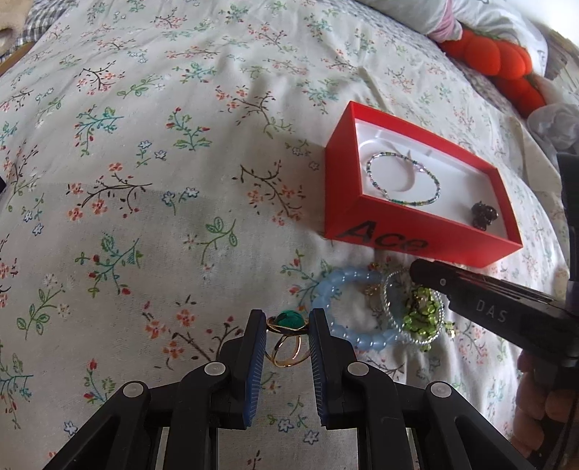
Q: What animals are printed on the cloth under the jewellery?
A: The cloth has no animals printed on it; its pattern is flowers and leafy sprigs.
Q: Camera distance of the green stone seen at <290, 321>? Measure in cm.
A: 12.1 centimetres
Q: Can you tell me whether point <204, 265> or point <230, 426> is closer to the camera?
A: point <230, 426>
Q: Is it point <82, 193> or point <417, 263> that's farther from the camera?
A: point <417, 263>
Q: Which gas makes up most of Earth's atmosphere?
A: Nitrogen
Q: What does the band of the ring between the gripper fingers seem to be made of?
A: Gold-coloured metal
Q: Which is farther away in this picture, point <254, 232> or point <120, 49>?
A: point <120, 49>
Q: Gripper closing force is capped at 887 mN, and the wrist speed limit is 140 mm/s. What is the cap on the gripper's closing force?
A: The closing force is capped at 887 mN.
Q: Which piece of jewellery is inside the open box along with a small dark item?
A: A thin beaded bracelet
